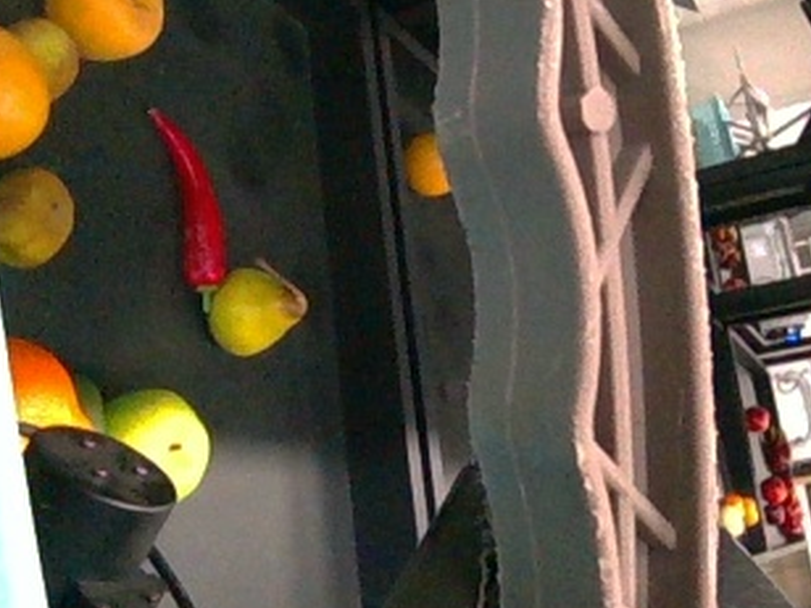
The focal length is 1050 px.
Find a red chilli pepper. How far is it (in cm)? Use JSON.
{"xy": [204, 225], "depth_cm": 84.0}
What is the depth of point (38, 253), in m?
0.660
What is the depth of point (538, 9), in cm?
6.8
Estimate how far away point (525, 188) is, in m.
0.069
